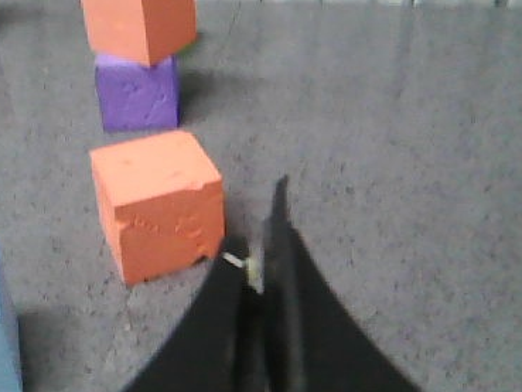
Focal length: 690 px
[request] What is the depth gap between the gripper fingertips and the orange block at (x=160, y=197), along the approach direction only?
[A] 24 cm
[B] 12 cm
[reply] [A] 24 cm
[request] Which direction, left or right, aligns the end effector with the orange block at (x=160, y=197)?
[A] right
[B] left
[reply] [B] left
